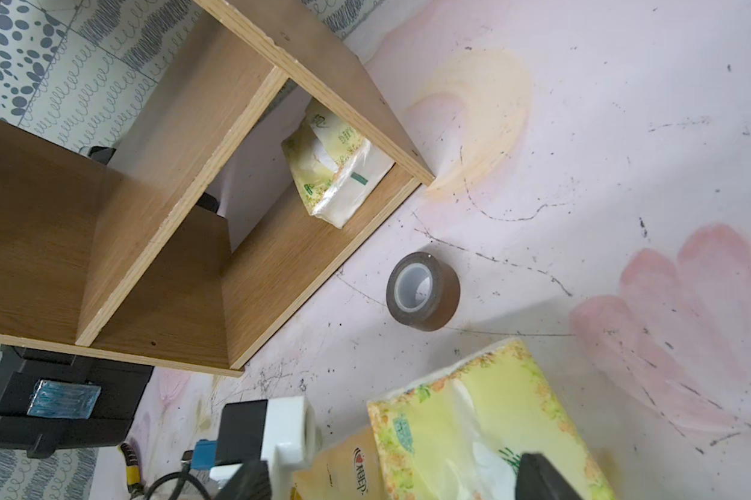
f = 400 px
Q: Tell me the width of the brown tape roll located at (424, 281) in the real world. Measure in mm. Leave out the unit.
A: 60
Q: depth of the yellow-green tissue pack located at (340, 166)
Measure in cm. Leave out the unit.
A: 37.3
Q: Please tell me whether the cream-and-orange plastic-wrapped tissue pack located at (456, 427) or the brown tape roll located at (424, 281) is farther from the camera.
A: brown tape roll
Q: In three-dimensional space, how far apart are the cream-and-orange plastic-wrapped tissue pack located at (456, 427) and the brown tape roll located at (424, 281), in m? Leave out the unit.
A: 0.129
